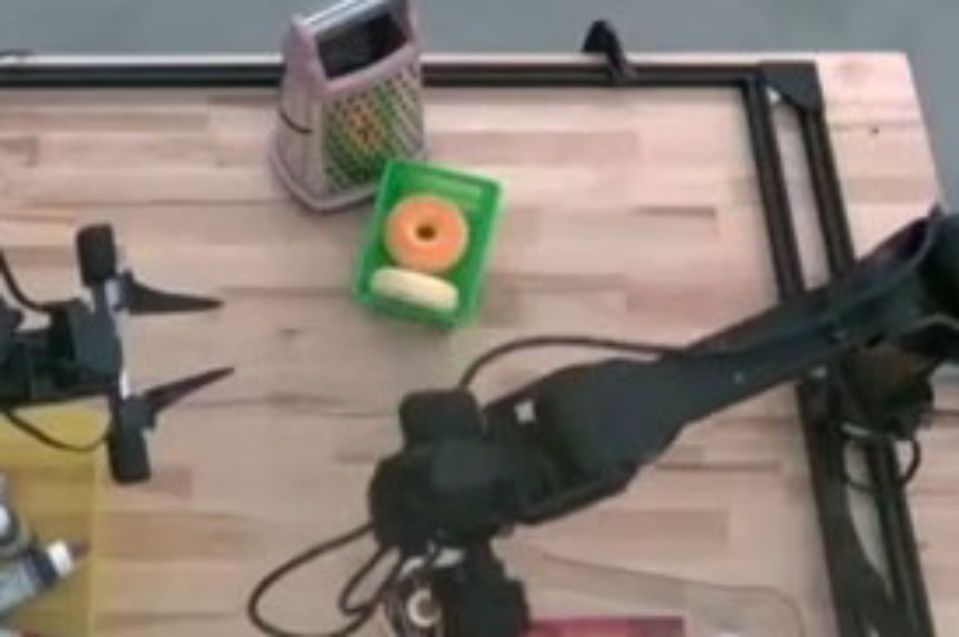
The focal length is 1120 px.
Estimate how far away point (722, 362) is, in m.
0.658
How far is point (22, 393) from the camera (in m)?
0.784
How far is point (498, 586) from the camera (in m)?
0.788
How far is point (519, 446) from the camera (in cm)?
69.5
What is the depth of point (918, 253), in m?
0.688
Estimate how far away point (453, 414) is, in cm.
84.7
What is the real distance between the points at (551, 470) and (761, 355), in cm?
15.4
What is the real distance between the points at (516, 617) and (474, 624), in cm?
3.5
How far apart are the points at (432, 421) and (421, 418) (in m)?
0.008
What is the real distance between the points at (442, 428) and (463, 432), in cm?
1.8
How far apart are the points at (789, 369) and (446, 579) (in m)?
0.300
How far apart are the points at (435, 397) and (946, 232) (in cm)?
36.2
